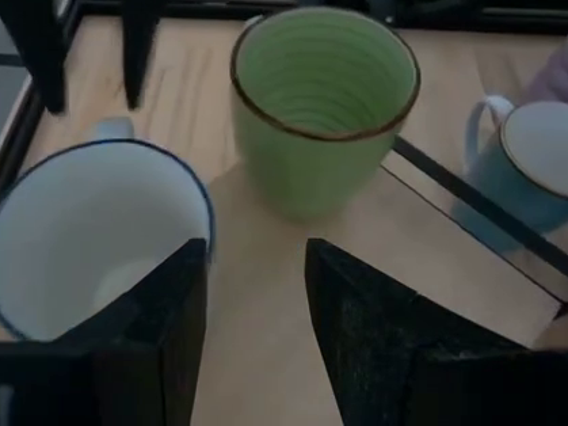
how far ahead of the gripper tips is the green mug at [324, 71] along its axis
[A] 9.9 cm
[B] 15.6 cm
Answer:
[B]
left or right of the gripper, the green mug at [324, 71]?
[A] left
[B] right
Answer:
[B]
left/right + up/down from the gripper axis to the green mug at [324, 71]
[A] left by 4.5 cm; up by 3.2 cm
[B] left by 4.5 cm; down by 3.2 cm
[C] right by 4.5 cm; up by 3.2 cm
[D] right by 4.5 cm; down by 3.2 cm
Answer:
[C]
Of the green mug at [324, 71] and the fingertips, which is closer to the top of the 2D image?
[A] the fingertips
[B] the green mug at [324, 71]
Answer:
[B]
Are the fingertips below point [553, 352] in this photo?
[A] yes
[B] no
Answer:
[B]
